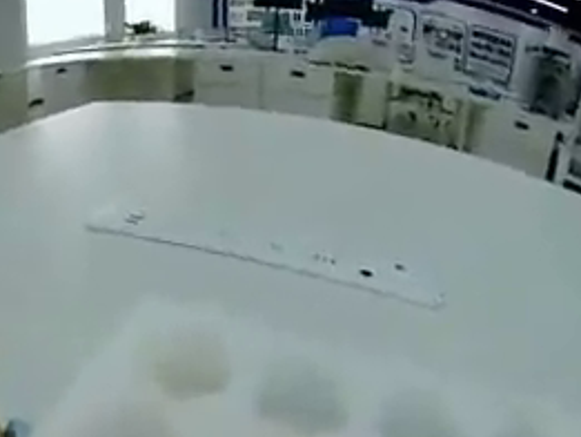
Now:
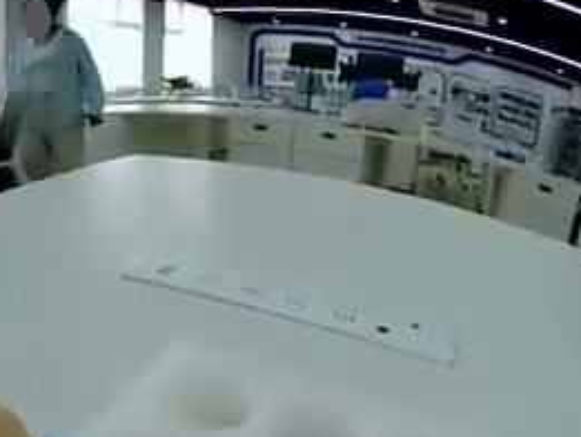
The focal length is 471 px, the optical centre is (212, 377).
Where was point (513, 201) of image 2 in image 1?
[488, 137]
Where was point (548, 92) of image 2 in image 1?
[522, 31]
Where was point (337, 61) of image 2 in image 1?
[303, 0]
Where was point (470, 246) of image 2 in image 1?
[450, 183]
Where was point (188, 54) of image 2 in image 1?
out of view
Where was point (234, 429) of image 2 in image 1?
[216, 393]
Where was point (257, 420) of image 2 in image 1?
[239, 381]
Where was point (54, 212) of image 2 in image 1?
[16, 168]
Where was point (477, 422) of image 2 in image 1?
[469, 370]
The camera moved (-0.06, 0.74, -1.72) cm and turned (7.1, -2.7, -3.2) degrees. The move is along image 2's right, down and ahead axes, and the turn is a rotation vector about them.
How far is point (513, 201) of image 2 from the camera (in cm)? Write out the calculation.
Same point in image 1: (488, 137)
Lens distortion: too large to triangulate
Depth by eye ≈ 201.1 cm
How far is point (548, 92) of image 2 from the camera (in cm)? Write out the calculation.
Same point in image 1: (522, 31)
Lens distortion: too large to triangulate
Depth by eye ≈ 454.6 cm
